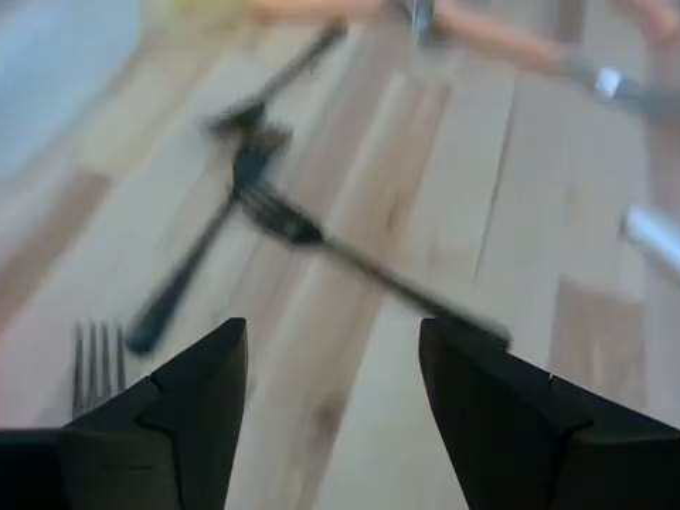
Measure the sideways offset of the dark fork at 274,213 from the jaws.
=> Just about 2.2 cm left.
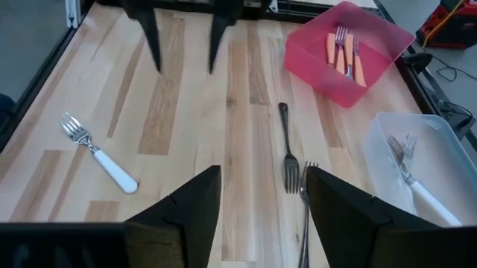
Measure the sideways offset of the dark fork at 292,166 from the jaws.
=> Just about 6.8 cm right.
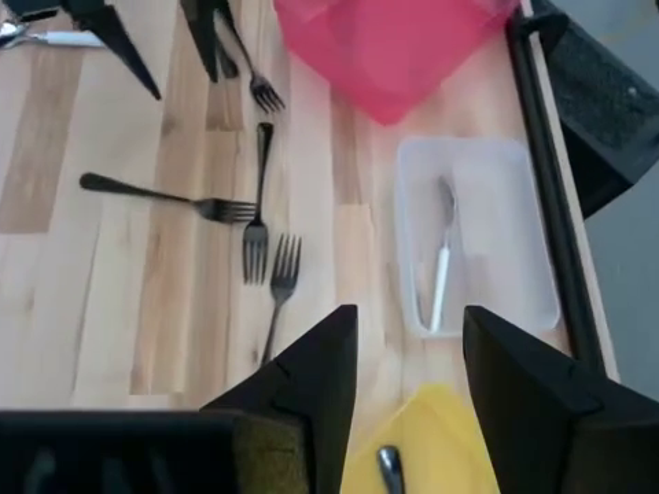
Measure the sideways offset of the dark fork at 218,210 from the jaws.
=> Just about 15.7 cm left.
